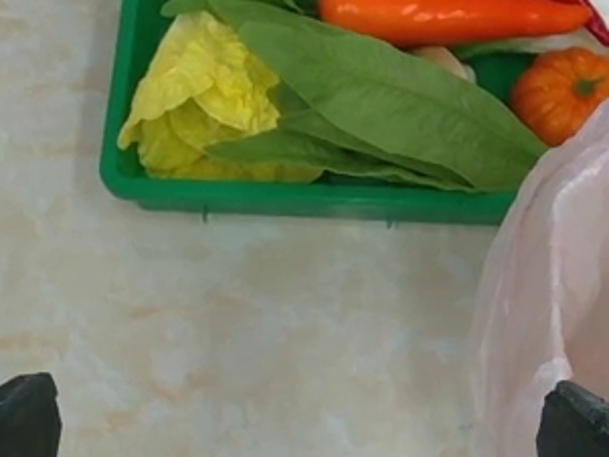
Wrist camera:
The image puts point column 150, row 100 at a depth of 52.8 centimetres.
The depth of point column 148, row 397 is 55.3 centimetres.
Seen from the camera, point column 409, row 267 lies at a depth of 58.8 centimetres.
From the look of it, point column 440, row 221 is 58.5 centimetres from the camera.
